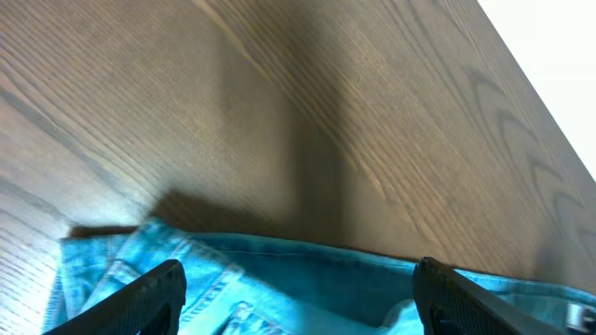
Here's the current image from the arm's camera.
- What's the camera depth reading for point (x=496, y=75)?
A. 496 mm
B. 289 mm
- A
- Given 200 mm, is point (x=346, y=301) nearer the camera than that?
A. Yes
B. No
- B
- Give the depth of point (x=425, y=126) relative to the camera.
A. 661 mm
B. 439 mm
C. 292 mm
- B
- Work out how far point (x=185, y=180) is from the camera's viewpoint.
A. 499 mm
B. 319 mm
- B
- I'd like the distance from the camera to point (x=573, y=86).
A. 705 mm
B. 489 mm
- B
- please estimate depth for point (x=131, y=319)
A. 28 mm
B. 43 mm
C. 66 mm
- C
